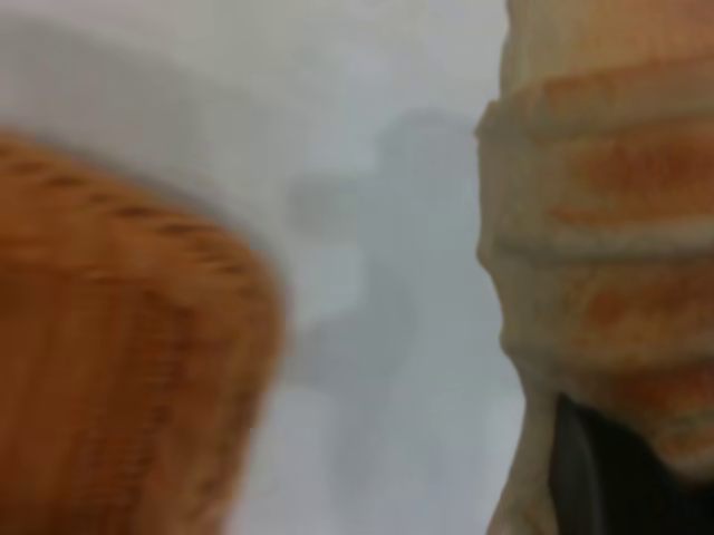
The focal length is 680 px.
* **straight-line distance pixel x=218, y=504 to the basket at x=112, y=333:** 10cm
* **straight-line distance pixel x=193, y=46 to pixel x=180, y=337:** 14cm
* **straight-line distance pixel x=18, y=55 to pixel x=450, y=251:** 22cm
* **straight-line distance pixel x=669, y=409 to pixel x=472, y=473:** 25cm
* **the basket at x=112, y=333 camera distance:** 31cm
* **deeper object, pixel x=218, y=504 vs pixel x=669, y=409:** pixel x=218, y=504
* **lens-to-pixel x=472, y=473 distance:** 34cm
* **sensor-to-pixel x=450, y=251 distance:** 34cm
